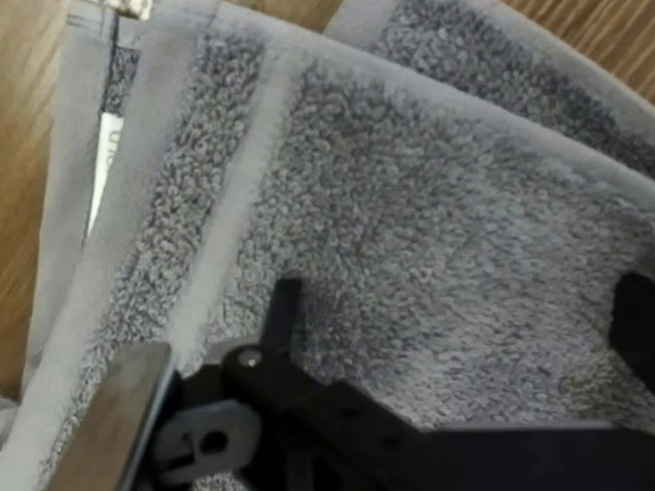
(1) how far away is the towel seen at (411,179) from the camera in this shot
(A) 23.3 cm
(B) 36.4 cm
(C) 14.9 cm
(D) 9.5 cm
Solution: (C)
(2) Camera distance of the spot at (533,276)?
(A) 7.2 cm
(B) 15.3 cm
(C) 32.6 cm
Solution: (B)
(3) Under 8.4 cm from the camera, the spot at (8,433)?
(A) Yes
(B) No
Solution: (B)
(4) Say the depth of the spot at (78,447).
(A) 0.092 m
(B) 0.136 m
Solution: (A)
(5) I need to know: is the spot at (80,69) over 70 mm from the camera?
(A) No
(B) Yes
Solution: (B)
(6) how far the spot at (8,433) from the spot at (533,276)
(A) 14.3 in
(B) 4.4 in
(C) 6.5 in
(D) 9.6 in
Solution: (C)
